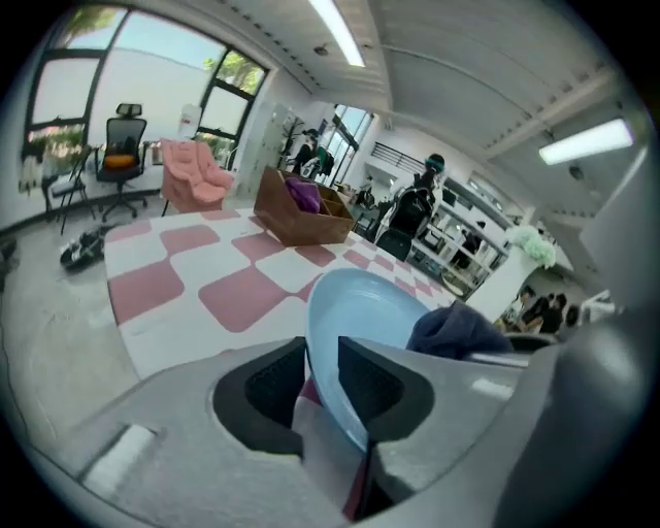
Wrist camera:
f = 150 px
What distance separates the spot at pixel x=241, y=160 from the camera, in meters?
approximately 2.401 meters

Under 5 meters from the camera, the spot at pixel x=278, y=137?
yes

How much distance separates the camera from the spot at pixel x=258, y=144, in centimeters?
approximately 218.1 centimeters

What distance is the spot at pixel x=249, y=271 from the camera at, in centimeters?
approximately 19.2 centimeters

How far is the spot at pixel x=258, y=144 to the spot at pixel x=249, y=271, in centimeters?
approximately 300.4 centimeters

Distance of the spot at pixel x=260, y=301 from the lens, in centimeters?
approximately 16.2 centimeters

